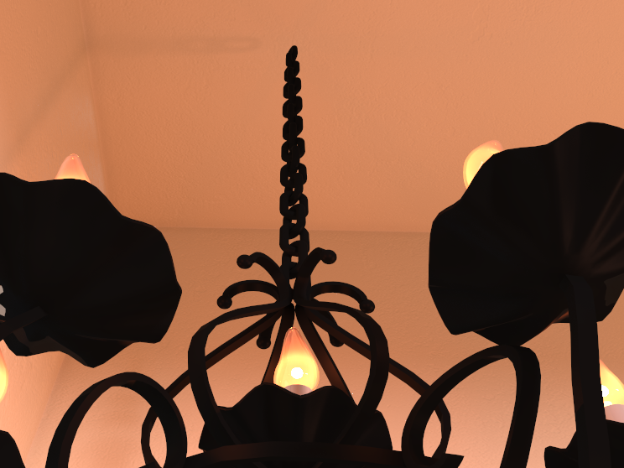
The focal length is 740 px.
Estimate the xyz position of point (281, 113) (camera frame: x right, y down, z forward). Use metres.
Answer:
(-0.06, -0.22, 1.38)

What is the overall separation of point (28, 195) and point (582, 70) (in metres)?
1.19

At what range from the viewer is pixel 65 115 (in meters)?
1.17

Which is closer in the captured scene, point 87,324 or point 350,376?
point 87,324

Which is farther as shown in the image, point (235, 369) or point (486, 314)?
point (235, 369)

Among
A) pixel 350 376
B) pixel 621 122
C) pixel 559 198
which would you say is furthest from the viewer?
pixel 621 122

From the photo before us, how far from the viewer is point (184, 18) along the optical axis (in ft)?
4.15

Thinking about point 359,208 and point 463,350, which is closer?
point 463,350

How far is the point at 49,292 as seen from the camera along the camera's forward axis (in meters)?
0.37

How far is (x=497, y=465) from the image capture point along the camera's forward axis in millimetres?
1047

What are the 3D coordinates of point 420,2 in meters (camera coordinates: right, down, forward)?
(0.18, -0.39, 1.26)

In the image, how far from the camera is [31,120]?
101 centimetres

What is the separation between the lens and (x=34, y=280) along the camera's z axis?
369 mm

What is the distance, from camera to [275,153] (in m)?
1.42

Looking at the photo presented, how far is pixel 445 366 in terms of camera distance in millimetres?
1209

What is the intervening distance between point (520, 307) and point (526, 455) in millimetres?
79

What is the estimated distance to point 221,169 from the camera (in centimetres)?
144

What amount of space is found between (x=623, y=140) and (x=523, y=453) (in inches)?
6.1

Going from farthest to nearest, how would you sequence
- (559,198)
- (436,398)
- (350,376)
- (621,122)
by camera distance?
(621,122) > (350,376) > (436,398) > (559,198)

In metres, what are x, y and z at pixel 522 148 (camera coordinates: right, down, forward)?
(0.10, -0.04, 0.36)

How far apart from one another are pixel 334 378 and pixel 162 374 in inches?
22.9

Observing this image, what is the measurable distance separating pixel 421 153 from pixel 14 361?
2.72 feet

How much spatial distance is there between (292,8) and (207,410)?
93cm
